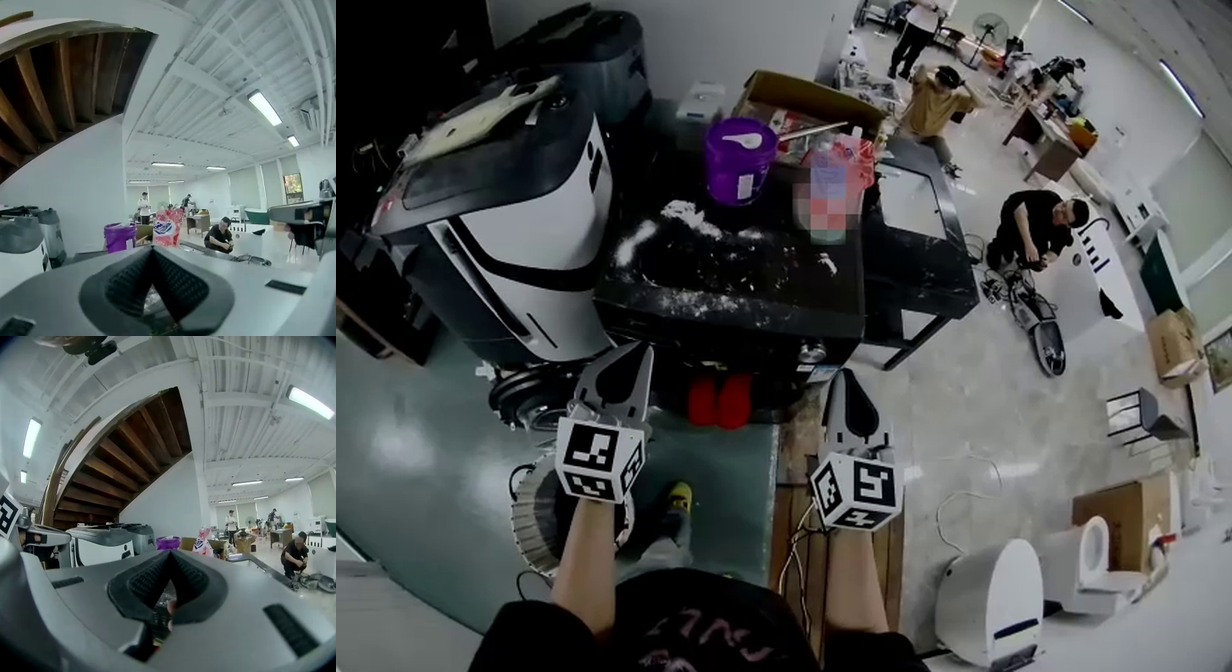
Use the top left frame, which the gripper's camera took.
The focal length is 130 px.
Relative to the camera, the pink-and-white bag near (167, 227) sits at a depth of 0.58 m.
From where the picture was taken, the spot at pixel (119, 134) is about 1.74 m away.
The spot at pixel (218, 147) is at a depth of 3.71 m.
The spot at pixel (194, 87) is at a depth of 1.64 m.
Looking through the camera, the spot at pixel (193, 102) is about 1.94 m away.
